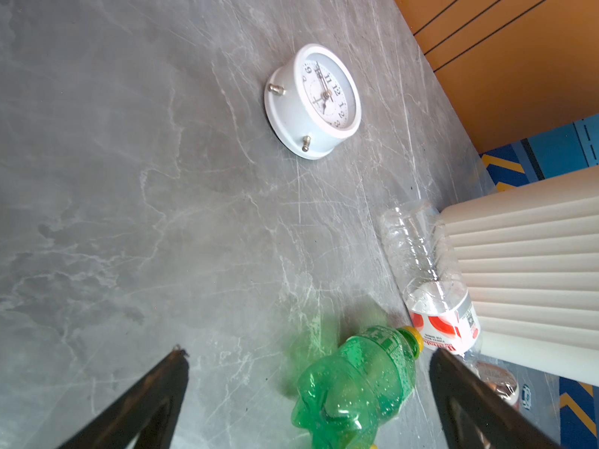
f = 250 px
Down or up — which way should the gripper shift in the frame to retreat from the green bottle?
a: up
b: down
a
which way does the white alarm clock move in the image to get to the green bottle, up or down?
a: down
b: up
a
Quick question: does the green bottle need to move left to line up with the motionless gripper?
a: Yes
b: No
a
